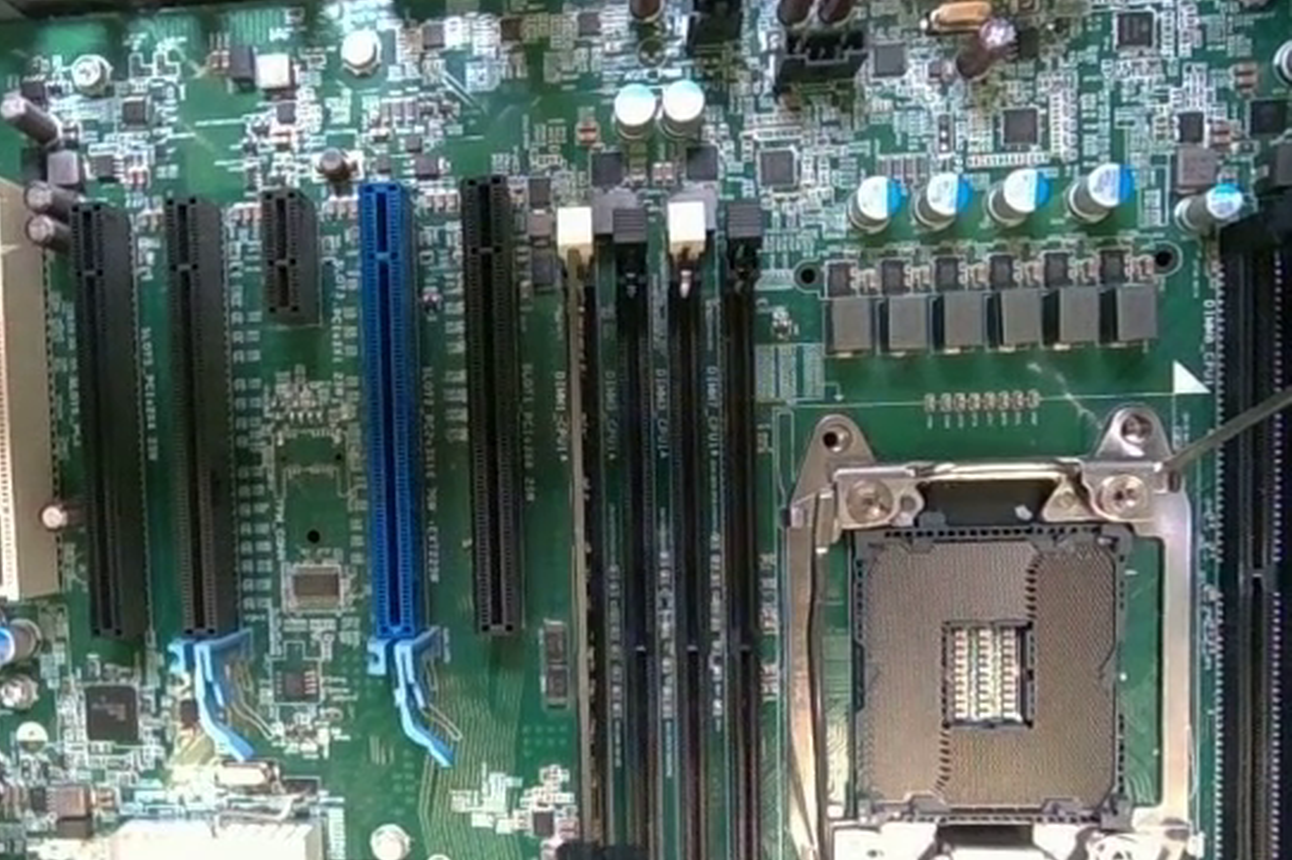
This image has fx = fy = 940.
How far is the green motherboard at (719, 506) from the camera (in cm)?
18.8
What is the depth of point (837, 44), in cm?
17.6
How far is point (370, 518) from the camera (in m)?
0.191
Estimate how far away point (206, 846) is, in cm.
19.4
